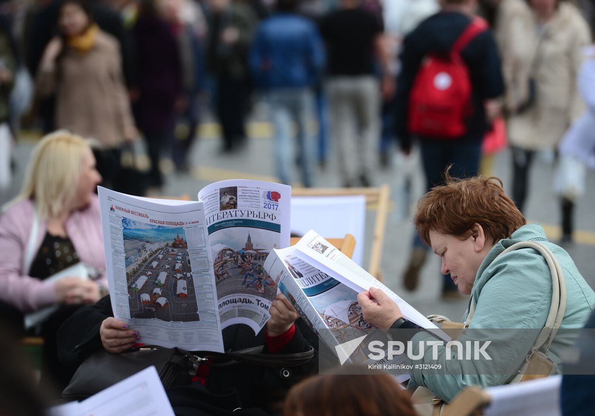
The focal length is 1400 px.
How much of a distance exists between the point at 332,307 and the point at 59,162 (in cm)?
248

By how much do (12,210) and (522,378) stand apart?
3121 millimetres

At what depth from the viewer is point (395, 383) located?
2.59m

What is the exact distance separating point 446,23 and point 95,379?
482 cm

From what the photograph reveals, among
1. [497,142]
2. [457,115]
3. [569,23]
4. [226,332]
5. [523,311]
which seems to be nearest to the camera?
[523,311]

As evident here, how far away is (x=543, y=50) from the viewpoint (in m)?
10.1

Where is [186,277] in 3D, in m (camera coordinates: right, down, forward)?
(-0.31, 0.19, 3.94)

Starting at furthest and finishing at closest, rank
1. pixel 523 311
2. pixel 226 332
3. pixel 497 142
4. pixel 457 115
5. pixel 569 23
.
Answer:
pixel 497 142 → pixel 569 23 → pixel 457 115 → pixel 226 332 → pixel 523 311

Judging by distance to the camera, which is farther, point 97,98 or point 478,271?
point 97,98

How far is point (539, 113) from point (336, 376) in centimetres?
790

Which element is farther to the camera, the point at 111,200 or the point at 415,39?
the point at 415,39

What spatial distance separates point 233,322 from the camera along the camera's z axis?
441 cm

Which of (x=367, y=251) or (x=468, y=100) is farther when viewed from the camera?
(x=367, y=251)

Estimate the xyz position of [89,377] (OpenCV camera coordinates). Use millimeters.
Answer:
(-610, 498, 4117)

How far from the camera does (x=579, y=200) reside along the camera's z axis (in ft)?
43.0

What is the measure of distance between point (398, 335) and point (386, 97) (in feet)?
39.7

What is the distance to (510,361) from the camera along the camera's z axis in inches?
132

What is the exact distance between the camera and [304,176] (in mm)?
13680

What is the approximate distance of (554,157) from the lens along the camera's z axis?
14.6 m

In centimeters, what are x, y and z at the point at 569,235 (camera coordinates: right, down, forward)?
(204, 20, 1053)

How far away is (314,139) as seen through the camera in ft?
61.9

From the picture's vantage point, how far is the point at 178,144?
16219mm

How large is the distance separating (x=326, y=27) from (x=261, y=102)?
11392 mm
